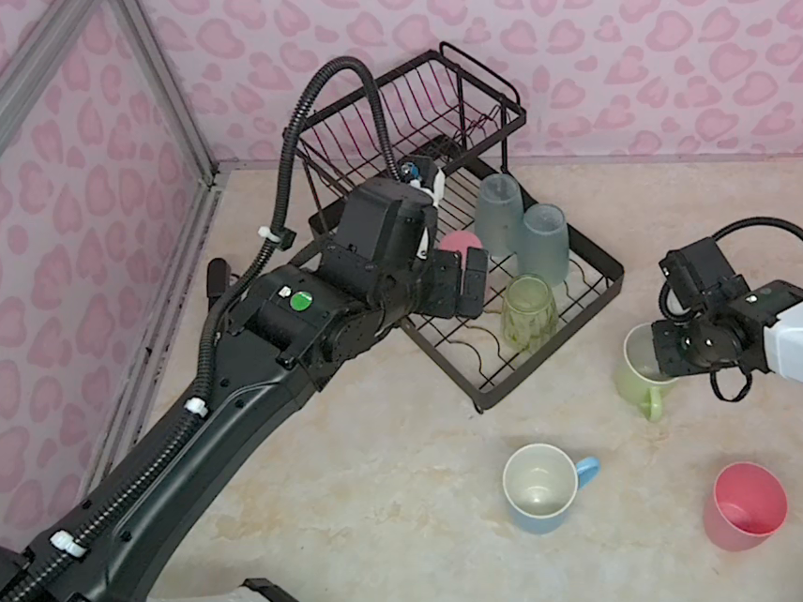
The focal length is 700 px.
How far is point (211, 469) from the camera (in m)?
0.443
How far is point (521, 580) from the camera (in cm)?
80.4
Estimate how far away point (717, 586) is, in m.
0.804
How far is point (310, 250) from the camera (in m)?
0.548
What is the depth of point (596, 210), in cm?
117.4
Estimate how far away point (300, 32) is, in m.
1.063
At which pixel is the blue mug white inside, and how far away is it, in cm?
(541, 481), 85.6 cm
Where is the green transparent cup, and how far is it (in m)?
(530, 307), 0.919 m
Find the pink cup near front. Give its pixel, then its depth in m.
(747, 505), 0.848 m
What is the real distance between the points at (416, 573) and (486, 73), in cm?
64.2
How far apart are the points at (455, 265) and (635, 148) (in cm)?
68.8
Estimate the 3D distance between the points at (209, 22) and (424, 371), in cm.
60.6
